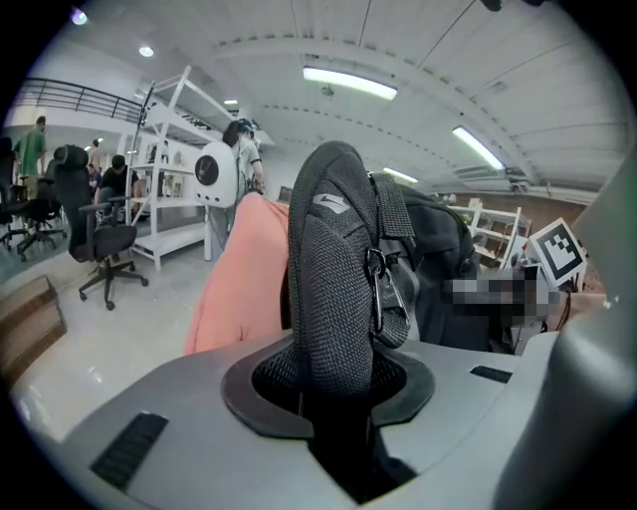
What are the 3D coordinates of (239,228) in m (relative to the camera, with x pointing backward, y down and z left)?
(-0.282, -0.053, 0.166)

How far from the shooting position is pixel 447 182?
3831 millimetres

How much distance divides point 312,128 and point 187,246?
3.978m

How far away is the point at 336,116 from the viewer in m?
2.550

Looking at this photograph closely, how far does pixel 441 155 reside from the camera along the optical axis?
2.641 metres

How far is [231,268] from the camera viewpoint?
24.0 cm

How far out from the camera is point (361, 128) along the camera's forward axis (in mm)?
2833

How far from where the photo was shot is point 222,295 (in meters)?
0.215

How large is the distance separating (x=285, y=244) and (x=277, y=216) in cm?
9.4

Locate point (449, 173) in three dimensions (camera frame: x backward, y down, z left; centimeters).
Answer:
(-324.6, -233.6, -368.6)

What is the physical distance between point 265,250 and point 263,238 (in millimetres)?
28

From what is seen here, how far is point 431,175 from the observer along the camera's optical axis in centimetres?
393.2

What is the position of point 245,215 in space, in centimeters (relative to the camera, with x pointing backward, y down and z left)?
(-30.0, -8.5, 16.4)

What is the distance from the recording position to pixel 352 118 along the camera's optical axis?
250.2 centimetres

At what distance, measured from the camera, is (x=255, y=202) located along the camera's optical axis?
32.5 centimetres
